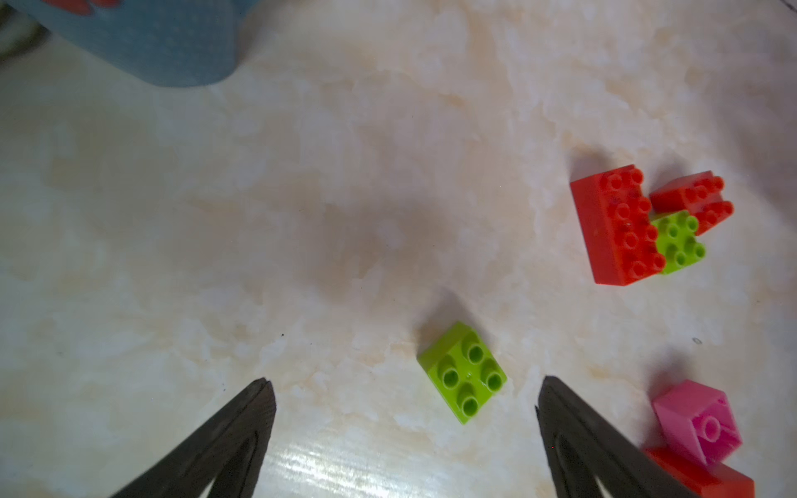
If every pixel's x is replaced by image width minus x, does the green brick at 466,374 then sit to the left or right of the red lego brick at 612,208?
right

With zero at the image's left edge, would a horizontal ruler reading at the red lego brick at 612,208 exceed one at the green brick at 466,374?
yes

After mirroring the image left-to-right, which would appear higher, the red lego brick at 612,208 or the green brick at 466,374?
the red lego brick

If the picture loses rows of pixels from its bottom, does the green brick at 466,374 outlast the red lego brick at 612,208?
no

